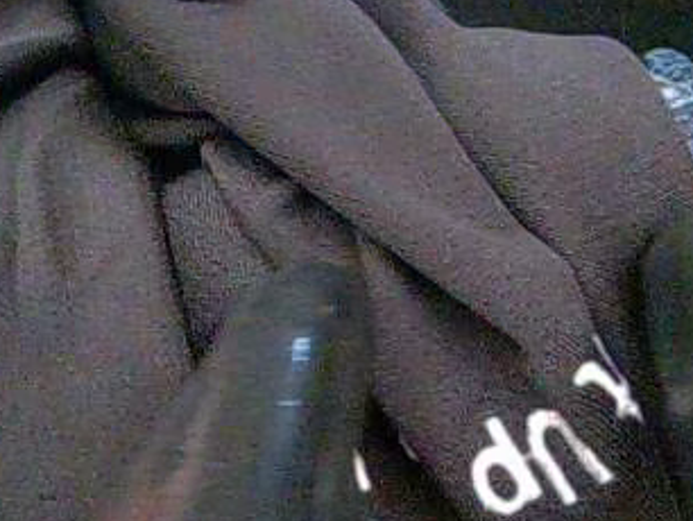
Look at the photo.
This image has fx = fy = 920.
Operator: So how far away from us is point (x=261, y=182) in this picture?
Robot: Around 119 mm
Operator: I need the actual distance from point (x=109, y=404) to point (x=35, y=211), not the on-screen one.
Robot: Around 29 mm
Operator: how far away is point (x=569, y=143) from the camera in this shot
Robot: Around 107 mm
Operator: Estimate the distance between the camera and point (x=35, y=211).
Robot: Around 122 mm
